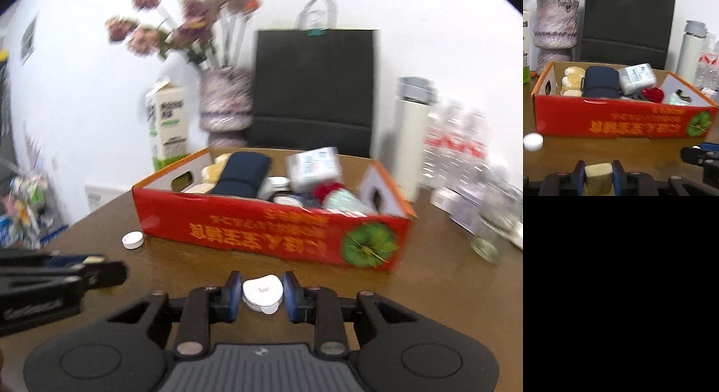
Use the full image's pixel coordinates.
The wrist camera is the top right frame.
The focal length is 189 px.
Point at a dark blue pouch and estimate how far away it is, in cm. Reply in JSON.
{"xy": [601, 82], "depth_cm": 34.6}
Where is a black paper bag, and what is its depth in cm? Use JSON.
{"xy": [626, 25], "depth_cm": 47.2}
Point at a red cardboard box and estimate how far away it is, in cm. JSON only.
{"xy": [621, 118], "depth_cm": 28.5}
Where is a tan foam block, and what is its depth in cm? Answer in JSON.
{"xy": [597, 178], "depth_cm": 12.5}
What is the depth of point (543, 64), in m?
0.52
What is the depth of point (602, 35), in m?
0.48
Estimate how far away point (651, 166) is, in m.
0.26
